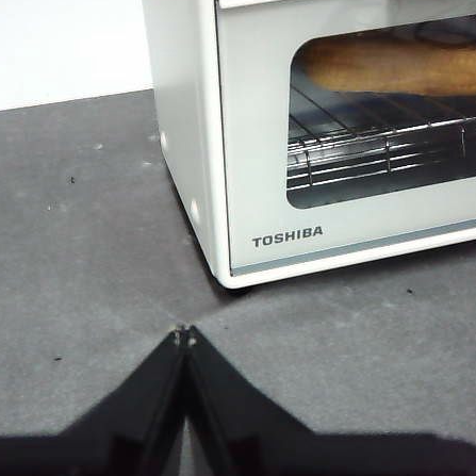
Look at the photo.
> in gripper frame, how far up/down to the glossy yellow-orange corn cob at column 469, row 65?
up by 2.7 inches
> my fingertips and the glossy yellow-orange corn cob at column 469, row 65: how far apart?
9.5 inches
